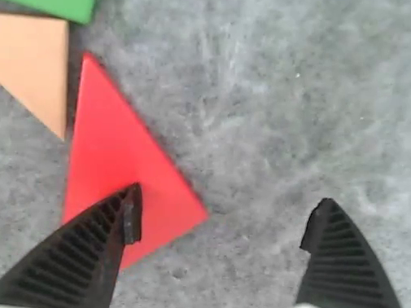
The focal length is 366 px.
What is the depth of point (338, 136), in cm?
12.4
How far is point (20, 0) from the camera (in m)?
0.087
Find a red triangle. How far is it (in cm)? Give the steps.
Location: (112, 156)
Endpoints: (66, 194), (149, 133)
Size in pixels = sqrt((149 - 66)^2 + (194 - 133)^2) = 103 px
True size: about 3.4 cm
Depth = focal length * true size / size in pixels = 366 * 3.4 / 103 = 12.1 cm
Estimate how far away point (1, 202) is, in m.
0.121
